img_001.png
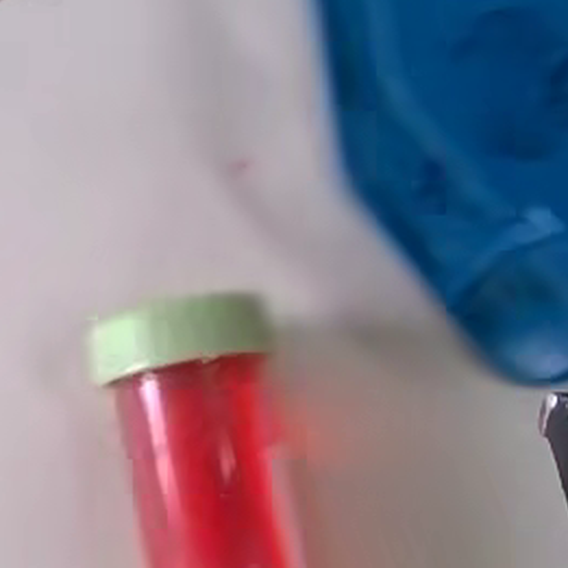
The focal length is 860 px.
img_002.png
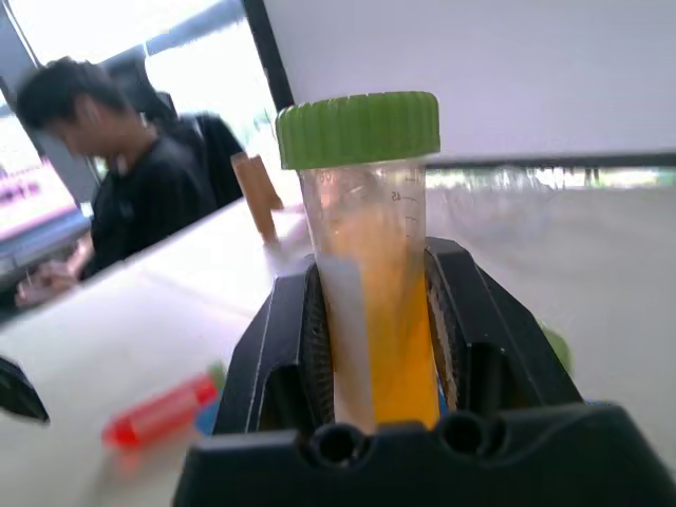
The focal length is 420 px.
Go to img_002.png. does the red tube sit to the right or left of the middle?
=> left
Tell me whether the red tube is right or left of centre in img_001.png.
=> left
